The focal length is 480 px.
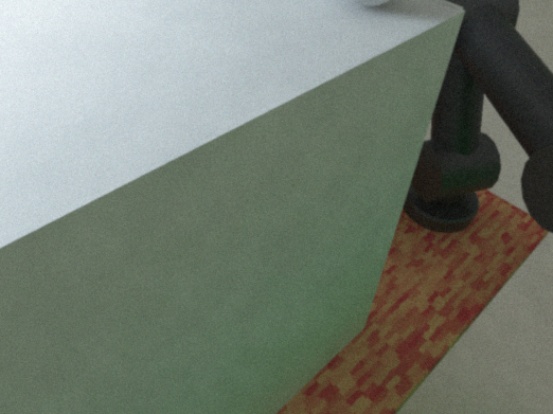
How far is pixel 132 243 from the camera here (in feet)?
0.84

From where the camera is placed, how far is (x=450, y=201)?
86.2cm

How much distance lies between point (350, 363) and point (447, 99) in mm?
446

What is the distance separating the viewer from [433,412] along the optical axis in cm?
133.6

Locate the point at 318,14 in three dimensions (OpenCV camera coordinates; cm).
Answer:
(3.2, -14.8, 36.6)

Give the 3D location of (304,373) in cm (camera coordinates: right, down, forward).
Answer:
(3.7, 22.1, 64.0)

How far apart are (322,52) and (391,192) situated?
210mm

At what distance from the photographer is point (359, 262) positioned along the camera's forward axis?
546 millimetres

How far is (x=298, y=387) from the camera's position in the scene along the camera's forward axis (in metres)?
0.66

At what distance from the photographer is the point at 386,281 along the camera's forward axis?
31.67 inches

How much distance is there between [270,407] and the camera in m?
0.61

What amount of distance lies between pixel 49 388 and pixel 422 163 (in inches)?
27.92

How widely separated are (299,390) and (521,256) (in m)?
0.48

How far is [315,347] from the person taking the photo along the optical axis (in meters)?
0.61

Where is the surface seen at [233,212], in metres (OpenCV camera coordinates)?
(-0.027, 0.003, 0.307)

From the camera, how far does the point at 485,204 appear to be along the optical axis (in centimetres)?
93.9

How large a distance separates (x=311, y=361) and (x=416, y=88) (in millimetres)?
391

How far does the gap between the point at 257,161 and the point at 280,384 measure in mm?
384
